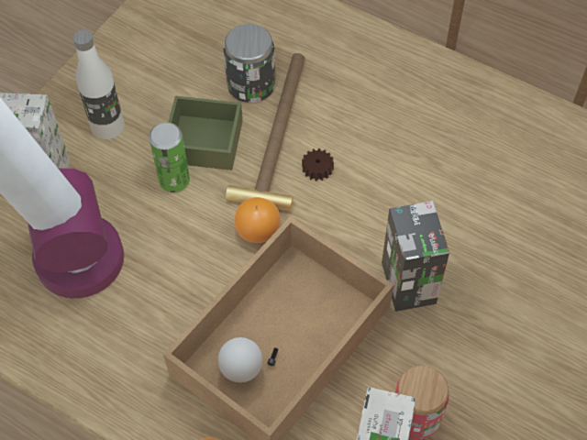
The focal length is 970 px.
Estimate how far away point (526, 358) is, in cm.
148.7
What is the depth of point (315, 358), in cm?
148.7
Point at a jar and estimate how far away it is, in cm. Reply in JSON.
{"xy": [426, 400], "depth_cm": 133.7}
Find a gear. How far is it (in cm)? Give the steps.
Position in the image: (317, 164)
Endpoints: (302, 165), (333, 165)
Size in the image = 333 - 302 = 31 px
Actual size ≈ 5.3 cm
Distance from the camera = focal length · actual size / size in the image = 970 · 5.3 / 31 = 165.8 cm
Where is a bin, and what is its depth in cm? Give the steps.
Position in the image: (208, 130)
Endpoints: (200, 165), (207, 99)
Size in the image = √((207 - 200)² + (165 - 99)²) = 66 px
Actual size ≈ 12.0 cm
Distance from the camera = focal length · actual size / size in the image = 970 · 12.0 / 66 = 176.4 cm
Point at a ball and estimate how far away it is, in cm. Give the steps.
Position in the image: (240, 359)
Endpoints: (240, 337), (240, 381)
Size in the image = 381 - 337 = 44 px
Actual size ≈ 6.4 cm
Distance from the camera = focal length · actual size / size in the image = 970 · 6.4 / 44 = 141.1 cm
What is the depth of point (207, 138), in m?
1.707
